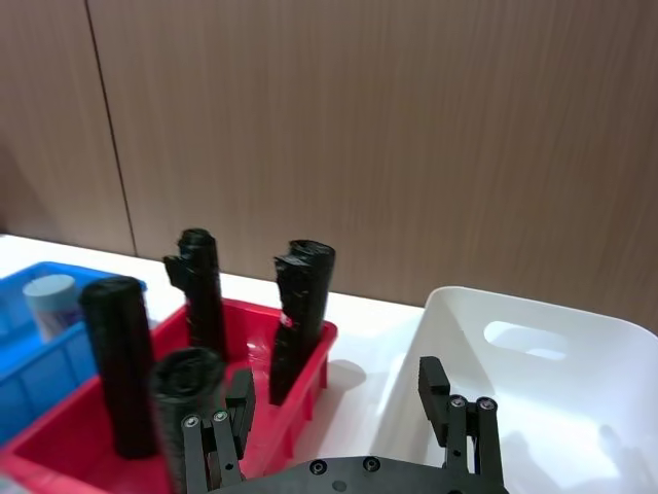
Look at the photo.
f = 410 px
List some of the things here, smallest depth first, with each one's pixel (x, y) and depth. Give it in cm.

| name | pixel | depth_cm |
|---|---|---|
| black plastic roll | [187, 381] | 22.0 |
| black plastic roll | [113, 309] | 29.5 |
| red plastic basket | [68, 450] | 31.9 |
| black plastic roll | [303, 275] | 36.6 |
| blue plastic basket | [35, 376] | 37.3 |
| white plastic bin | [575, 391] | 39.0 |
| black plastic roll | [195, 269] | 40.2 |

